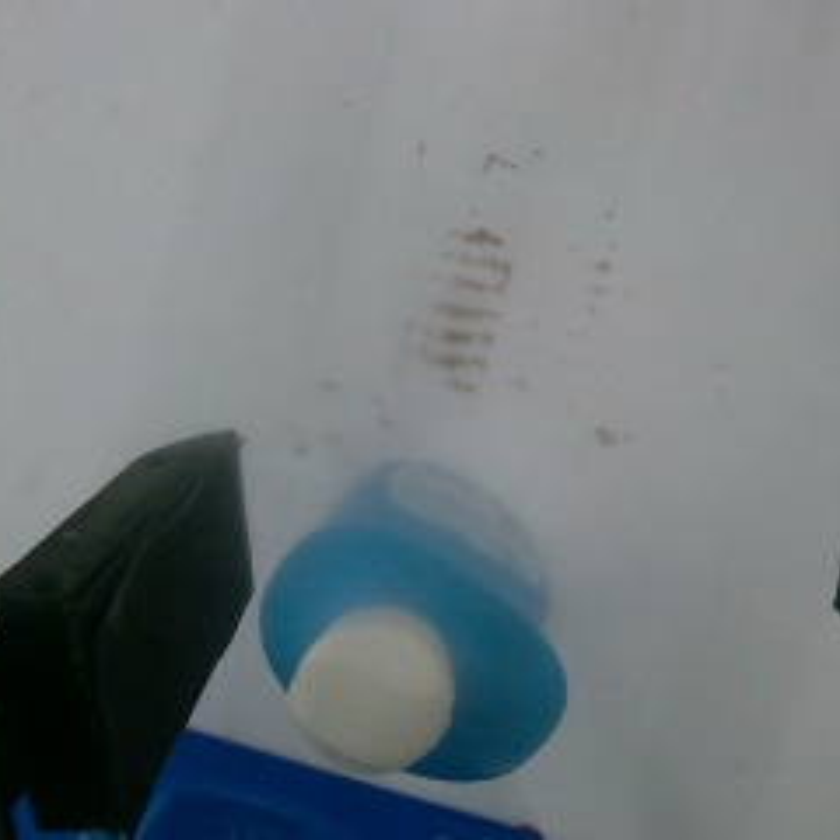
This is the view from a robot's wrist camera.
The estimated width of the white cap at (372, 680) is 1.3 inches.
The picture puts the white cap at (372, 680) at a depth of 5.9 inches.
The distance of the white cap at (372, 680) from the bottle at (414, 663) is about 0.4 inches.
